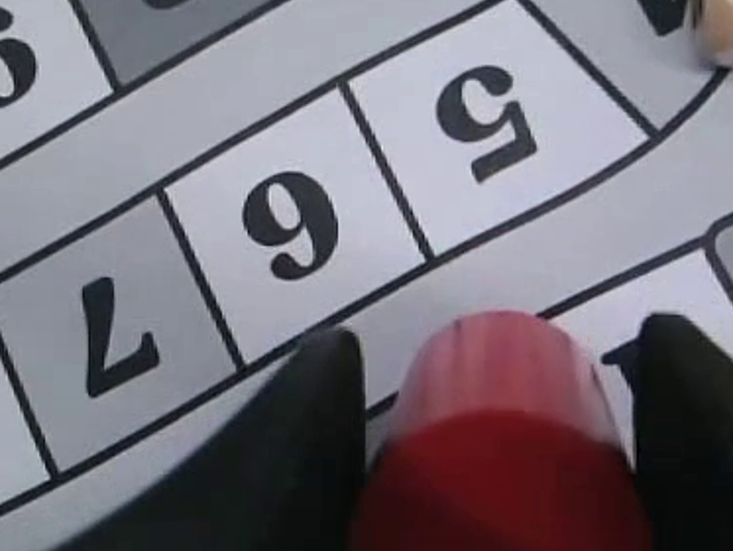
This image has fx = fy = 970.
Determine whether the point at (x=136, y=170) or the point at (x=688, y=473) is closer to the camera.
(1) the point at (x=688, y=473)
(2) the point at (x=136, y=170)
(1)
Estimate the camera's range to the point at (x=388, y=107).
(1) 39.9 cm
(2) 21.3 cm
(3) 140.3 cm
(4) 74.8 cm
(2)
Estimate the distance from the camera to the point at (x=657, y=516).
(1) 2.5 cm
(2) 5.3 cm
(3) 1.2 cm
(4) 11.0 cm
(4)
